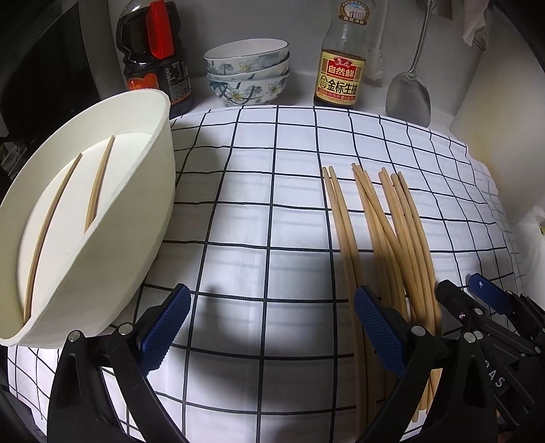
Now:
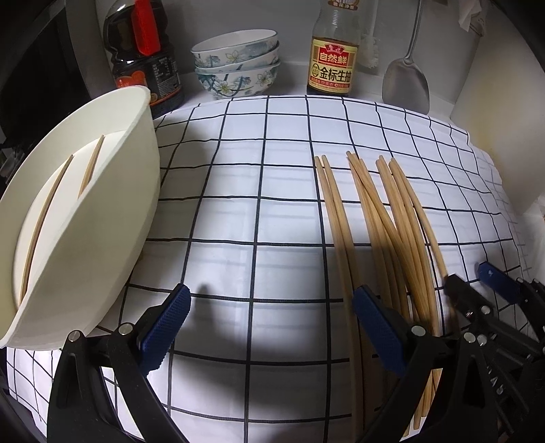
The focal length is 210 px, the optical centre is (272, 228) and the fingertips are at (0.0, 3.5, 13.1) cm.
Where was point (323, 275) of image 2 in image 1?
[330, 278]
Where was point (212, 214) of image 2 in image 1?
[226, 219]
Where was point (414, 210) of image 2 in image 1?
[413, 219]
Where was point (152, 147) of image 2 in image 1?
[171, 152]
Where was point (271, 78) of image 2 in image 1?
[281, 88]
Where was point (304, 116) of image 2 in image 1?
[312, 127]
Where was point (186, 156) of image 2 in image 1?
[199, 162]
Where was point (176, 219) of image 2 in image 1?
[192, 222]
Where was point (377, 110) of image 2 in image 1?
[381, 123]
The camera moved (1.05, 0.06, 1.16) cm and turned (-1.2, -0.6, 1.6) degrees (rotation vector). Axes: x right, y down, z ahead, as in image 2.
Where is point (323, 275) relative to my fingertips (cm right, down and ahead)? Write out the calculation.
In image 1: (330, 278)
Lens distortion: too large to triangulate
Estimated depth: about 13.1 cm
Right of the camera: about 3.3 cm
Down from the camera: about 3.1 cm
Offset = (right, down, depth) - fingertips = (3.3, 3.1, 13.1) - (0.0, 3.5, 13.1) = (3.3, -0.4, 0.0) cm
If I closed now, would that point be between the fingertips? maybe
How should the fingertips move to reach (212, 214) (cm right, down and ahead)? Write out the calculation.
In image 1: (226, 219)
Lens distortion: too large to triangulate
Estimated depth: about 15.4 cm
Right of the camera: about -4.6 cm
Down from the camera: about -1.0 cm
Offset = (right, down, depth) - fingertips = (-4.6, -1.0, 15.4) - (0.0, 3.5, 13.1) = (-4.6, -4.5, 2.3) cm
If I closed now, would that point be between the fingertips? no
